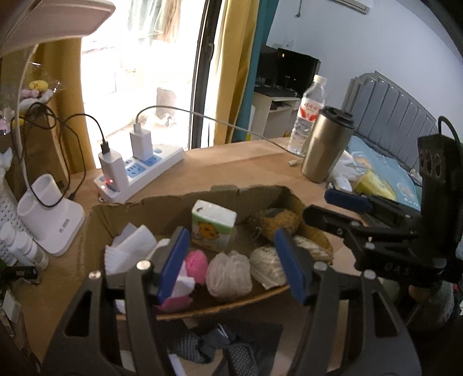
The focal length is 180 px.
Prompt: Which image direction, left or right, takes a centred tool toward the steel tumbler?
[A] right
[B] left
Response: A

Prompt: From the camera's view, does putting your hand on the left side of the steel tumbler and pushing move the steel tumbler toward the tissue pack?
[A] yes
[B] no
Response: B

Prompt: Suppose a sheet of paper hides the photo's left half. Would most of the torn cardboard box @ (162, 205) be hidden?
[A] no
[B] yes
Response: B

Prompt: If this were one lens of a stereo pair, which would show the smaller disparity between left and right images: the steel tumbler or the brown plush toy?
[A] the brown plush toy
[B] the steel tumbler
Response: B

